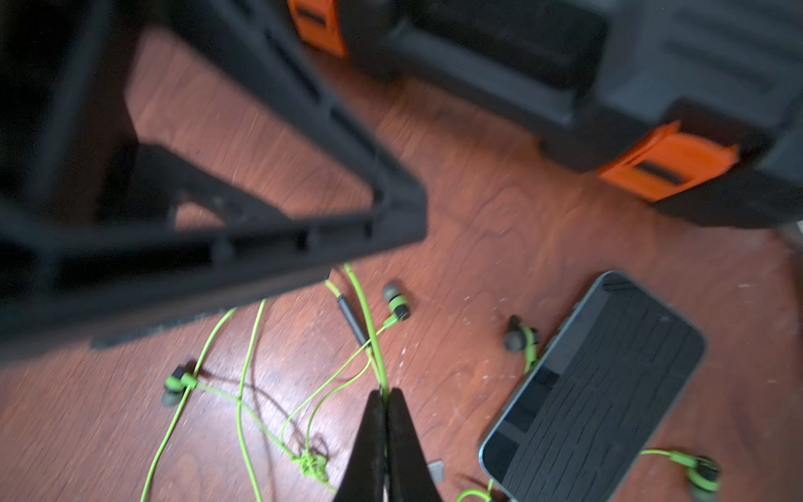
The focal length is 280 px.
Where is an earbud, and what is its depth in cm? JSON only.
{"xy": [397, 302], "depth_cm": 19.0}
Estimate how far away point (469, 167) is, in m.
0.21
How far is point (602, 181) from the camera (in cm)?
19.8
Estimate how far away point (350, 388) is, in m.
0.19
